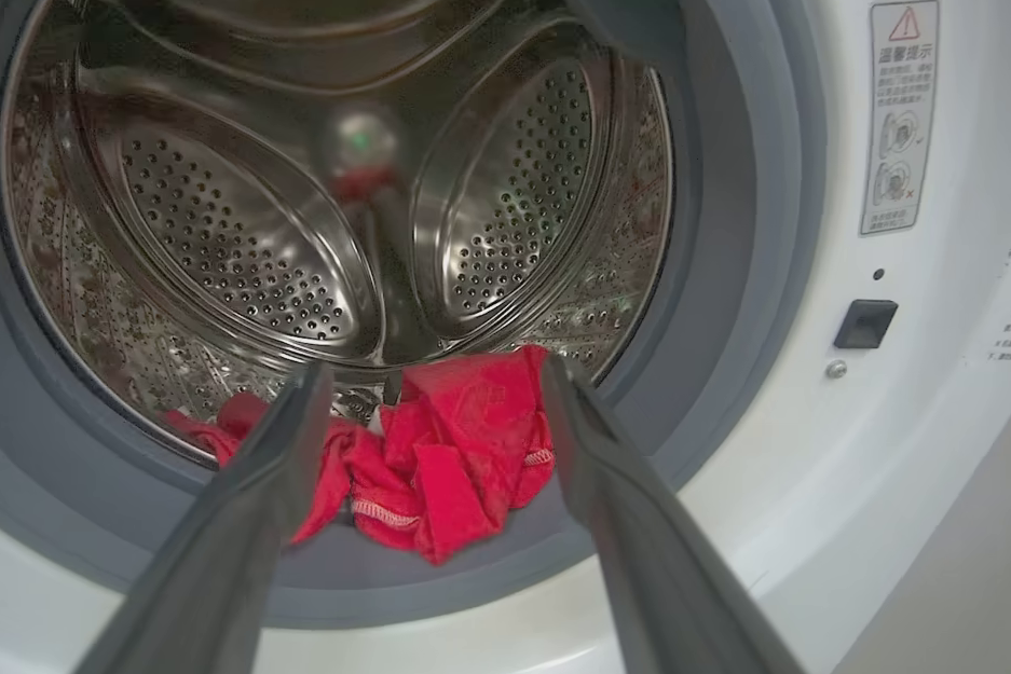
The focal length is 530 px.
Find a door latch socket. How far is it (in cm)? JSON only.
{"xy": [862, 322], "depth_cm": 20.8}
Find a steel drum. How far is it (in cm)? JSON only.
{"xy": [249, 217], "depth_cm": 50.6}
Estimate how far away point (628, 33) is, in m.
0.186
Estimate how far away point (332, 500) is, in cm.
26.8
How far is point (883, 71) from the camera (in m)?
0.162
